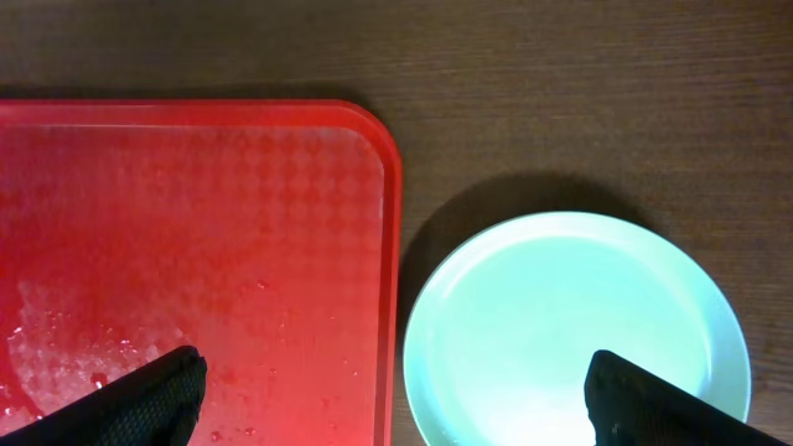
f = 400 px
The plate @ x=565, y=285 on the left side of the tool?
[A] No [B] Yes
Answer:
A
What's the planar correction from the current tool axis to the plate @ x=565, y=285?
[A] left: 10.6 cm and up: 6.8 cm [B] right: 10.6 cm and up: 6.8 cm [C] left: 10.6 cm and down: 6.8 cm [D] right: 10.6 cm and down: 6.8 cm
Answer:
D
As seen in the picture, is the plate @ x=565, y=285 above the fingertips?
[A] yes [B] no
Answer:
A
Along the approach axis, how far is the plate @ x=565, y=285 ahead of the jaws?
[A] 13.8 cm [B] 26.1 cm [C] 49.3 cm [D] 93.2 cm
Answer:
A
